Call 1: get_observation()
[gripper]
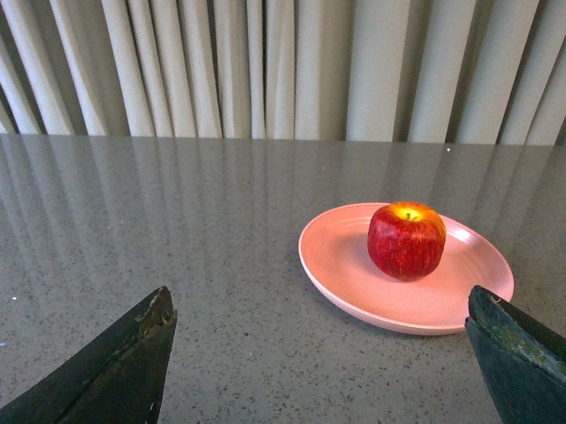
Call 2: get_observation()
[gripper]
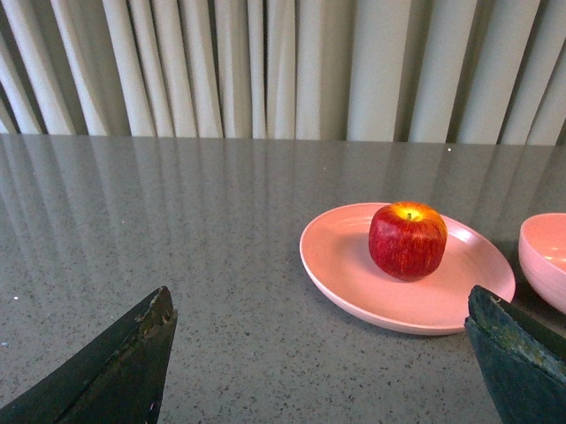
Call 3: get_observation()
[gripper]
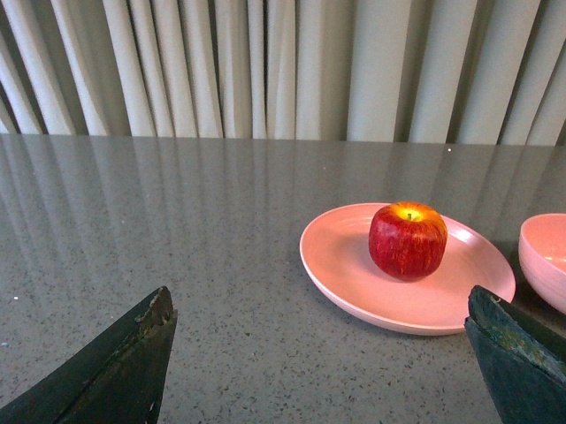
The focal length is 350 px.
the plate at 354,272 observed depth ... 13.7 inches
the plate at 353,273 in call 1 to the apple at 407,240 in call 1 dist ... 2.7 inches
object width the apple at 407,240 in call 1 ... 2.6 inches
